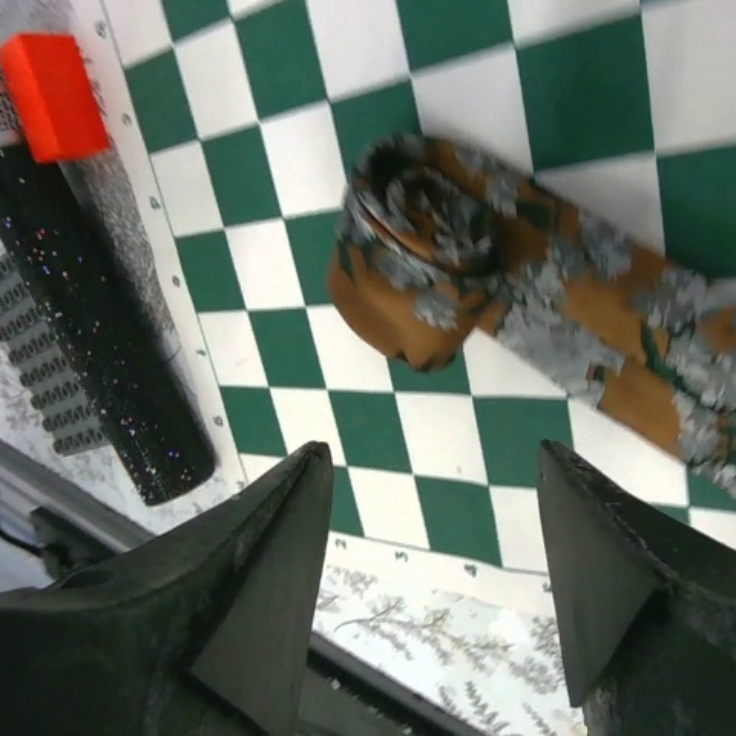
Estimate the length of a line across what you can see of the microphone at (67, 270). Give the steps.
Real span ≈ 4.1 cm
Edge pixels: (29, 293), (106, 248)
Apparent span = √((106 − 29)² + (293 − 248)²) = 89 px
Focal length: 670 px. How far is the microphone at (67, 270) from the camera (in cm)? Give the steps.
Depth = focal length × real span / apparent span = 670 × 4.1 / 89 = 30.9 cm
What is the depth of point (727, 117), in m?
0.170
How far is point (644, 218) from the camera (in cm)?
19.0
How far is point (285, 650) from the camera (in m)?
0.103
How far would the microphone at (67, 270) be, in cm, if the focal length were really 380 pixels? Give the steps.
Depth = focal length × real span / apparent span = 380 × 4.1 / 89 = 17.5 cm
